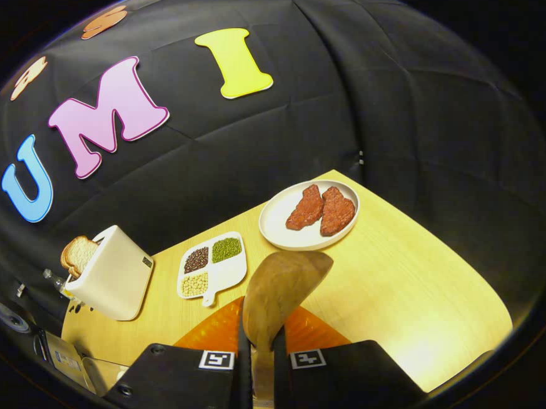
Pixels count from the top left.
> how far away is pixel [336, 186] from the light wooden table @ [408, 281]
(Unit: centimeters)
26.9 cm
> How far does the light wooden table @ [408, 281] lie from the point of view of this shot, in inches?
8.0 in
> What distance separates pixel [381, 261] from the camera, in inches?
9.8 in
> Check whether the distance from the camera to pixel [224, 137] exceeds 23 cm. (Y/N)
Y
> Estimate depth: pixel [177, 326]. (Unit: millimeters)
260 mm
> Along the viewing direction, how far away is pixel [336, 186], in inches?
16.4 in
